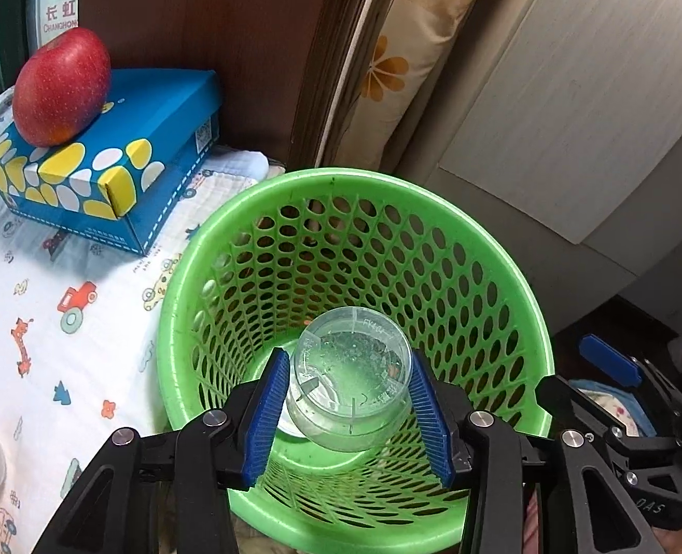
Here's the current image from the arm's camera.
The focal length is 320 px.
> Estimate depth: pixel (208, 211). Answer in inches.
about 9.9 in
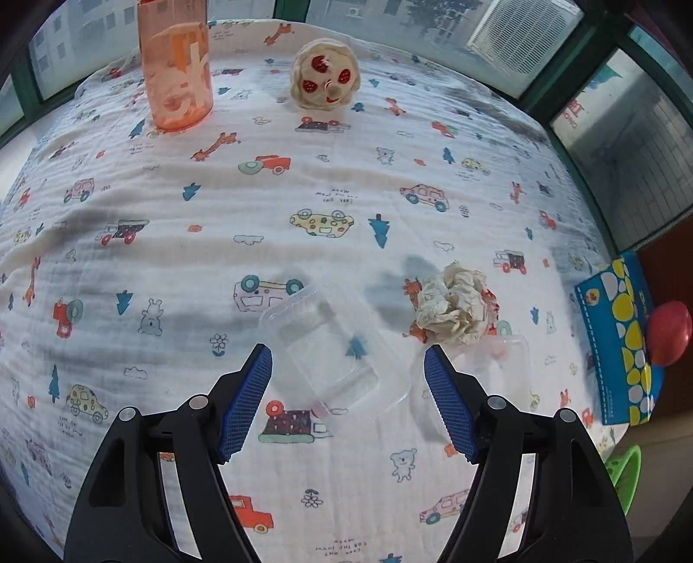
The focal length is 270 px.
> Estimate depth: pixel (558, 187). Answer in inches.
about 14.7 in
